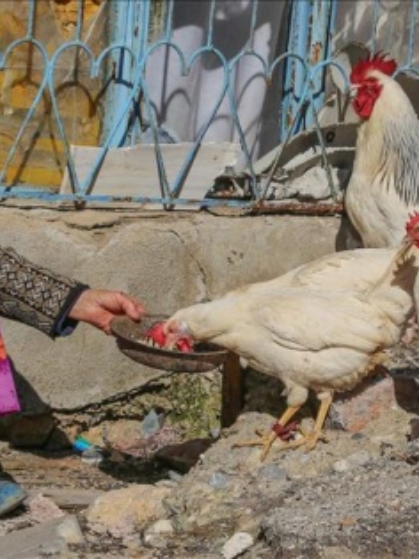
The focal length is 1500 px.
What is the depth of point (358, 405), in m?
4.969
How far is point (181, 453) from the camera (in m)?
5.641
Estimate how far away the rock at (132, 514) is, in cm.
460.2
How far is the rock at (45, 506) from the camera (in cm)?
487.5
